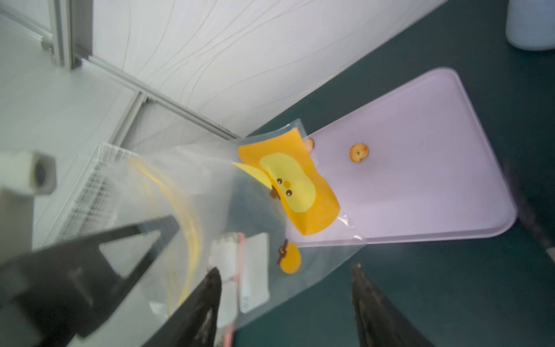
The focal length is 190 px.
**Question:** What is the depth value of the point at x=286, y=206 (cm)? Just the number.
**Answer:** 20.6

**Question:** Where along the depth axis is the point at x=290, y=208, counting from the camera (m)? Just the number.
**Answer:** 0.206

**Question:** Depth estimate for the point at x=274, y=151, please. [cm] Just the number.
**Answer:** 20.2

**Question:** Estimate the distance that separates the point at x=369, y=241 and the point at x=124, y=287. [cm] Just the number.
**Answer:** 32.9

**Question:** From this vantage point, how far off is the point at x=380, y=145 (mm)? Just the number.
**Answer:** 379

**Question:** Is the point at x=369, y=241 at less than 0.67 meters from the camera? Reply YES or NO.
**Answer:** YES

